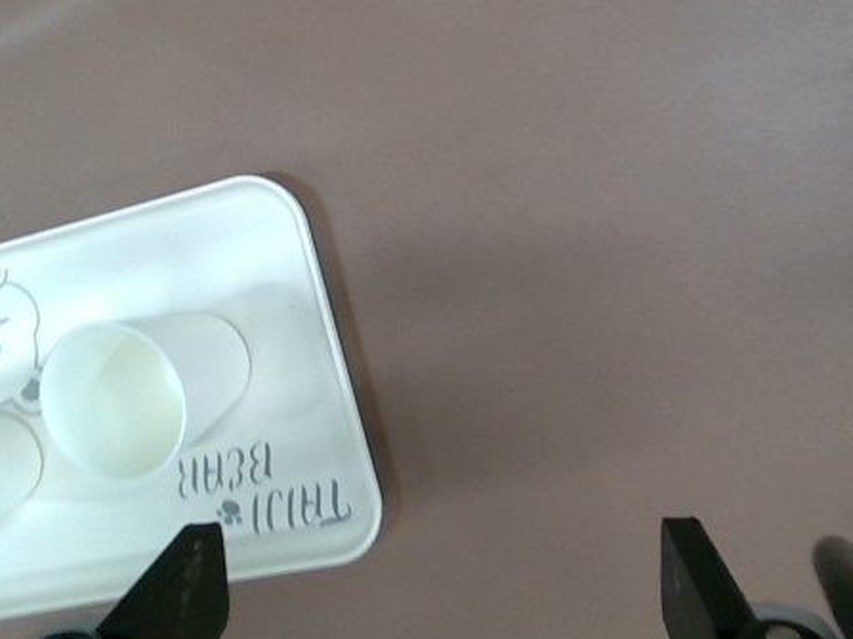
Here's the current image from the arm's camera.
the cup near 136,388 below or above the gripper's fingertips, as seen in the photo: Above.
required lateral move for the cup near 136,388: Left.
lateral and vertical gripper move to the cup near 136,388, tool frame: 0.18 m left and 0.03 m down.
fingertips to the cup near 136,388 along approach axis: 0.23 m.
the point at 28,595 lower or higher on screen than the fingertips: Lower.
